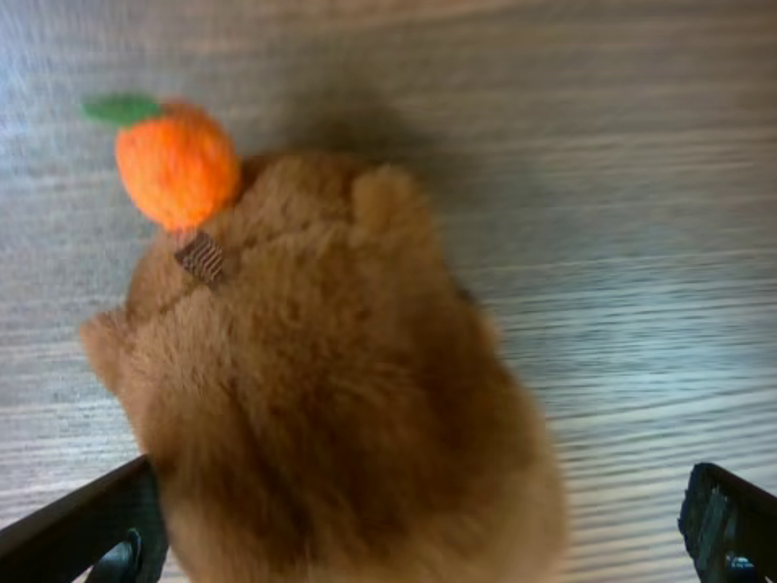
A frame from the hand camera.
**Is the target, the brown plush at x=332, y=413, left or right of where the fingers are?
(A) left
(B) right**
A

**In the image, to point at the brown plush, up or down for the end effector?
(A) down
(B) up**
B

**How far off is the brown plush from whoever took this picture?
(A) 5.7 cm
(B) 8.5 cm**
B

